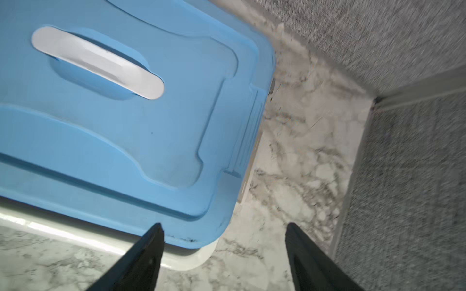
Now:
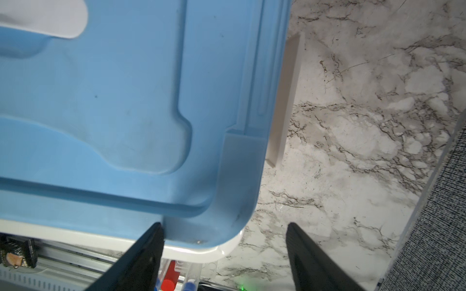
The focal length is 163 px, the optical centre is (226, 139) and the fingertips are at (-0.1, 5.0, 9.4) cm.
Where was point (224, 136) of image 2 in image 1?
[221, 173]
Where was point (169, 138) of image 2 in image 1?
[188, 168]
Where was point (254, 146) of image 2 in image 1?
[236, 182]
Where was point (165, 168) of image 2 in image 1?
[180, 186]
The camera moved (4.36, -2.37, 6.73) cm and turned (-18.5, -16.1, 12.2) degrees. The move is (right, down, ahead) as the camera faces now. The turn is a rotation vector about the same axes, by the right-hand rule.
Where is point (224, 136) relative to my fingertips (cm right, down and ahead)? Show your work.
Match in image 1: (221, 173)
Lens distortion: small
Without the rotation = (221, 173) rotated by (18.5, 16.1, -12.2) degrees = (269, 115)
Disparity in x = 269 − 224 = 45 px
Pixels from centre = 269 − 226 = 43 px
Depth = (focal length × move right − pixels from centre × move ahead) ÷ disparity = (163 × 4.36 − 43 × 6.73) ÷ 45 = (710.68 − 289.39) ÷ 45 = 421.29 ÷ 45 = 9.4 cm
Right of the camera = (x − centre x) × depth ÷ focal length = (224 − 226) × 9.4 ÷ 163 = -0.1 cm
Down from the camera = (y − centre y) × depth ÷ focal length = (136 − 139) × 9.4 ÷ 163 = -0.2 cm
From the fingertips = (right, down, depth) − fingertips = (-0.1, -0.2, 9.4) − (-0.1, 5.0, 9.4) = (0.0, -5.2, 0.0) cm
Is that point where the fingertips would close? no
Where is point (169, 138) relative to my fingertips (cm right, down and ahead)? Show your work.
Match in image 1: (188, 168)
Lens distortion: small
Without the rotation = (188, 168) rotated by (18.5, 16.1, -12.2) degrees = (236, 117)
Disparity in x = 236 − 169 = 67 px
Pixels from centre = 236 − 226 = 10 px
Depth = (focal length × move right − pixels from centre × move ahead) ÷ disparity = (163 × 4.36 − 10 × 6.73) ÷ 67 = (710.68 − 67.3) ÷ 67 = 643.38 ÷ 67 = 9.6 cm
Right of the camera = (x − centre x) × depth ÷ focal length = (169 − 226) × 9.6 ÷ 163 = -3.4 cm
Down from the camera = (y − centre y) × depth ÷ focal length = (138 − 139) × 9.6 ÷ 163 = -0.1 cm
From the fingertips = (right, down, depth) − fingertips = (-3.4, -0.1, 9.6) − (-0.1, 5.0, 9.4) = (-3.3, -5.1, 0.2) cm
Is that point where the fingertips would close? no
